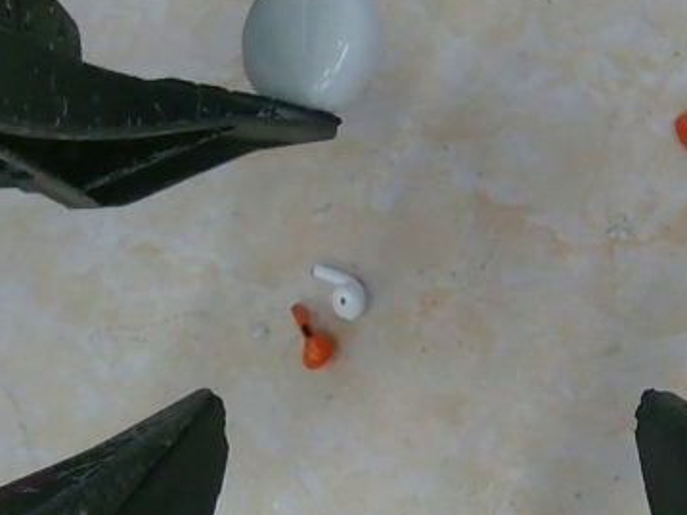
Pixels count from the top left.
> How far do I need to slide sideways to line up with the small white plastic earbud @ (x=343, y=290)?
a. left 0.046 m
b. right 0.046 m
a
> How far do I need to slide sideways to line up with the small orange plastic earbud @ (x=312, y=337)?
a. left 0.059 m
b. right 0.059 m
a
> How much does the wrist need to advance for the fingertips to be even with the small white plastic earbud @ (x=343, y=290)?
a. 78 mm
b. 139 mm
b
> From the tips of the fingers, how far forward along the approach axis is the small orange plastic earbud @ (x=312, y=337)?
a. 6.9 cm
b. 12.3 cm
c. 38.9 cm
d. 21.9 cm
b
